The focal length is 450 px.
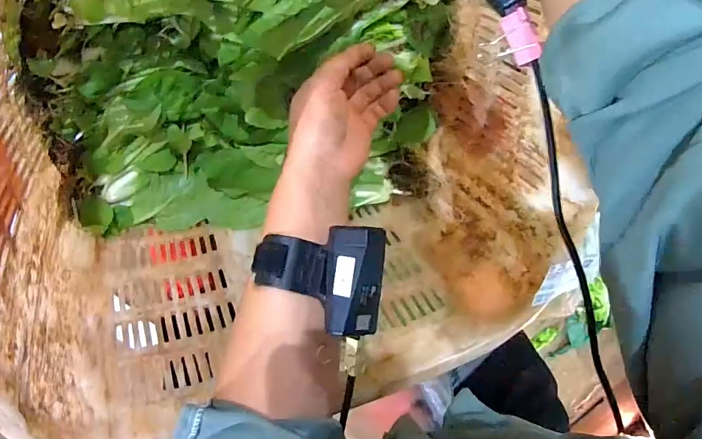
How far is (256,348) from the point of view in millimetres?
281

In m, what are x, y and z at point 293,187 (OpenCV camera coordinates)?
(-0.040, -0.022, 0.313)

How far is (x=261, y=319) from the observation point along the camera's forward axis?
0.948 feet

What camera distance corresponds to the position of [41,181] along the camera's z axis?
362 mm

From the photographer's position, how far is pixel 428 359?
1.230 ft

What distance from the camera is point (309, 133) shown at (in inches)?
12.35

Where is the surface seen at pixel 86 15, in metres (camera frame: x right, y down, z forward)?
(-0.232, -0.168, 0.311)

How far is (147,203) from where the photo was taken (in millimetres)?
458

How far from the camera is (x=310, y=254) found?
0.297 m

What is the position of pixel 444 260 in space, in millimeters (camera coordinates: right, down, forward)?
(95, 42, 456)

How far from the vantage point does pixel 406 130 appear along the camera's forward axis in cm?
50.2

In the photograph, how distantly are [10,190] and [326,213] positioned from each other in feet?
0.862

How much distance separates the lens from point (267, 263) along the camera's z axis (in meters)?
0.301
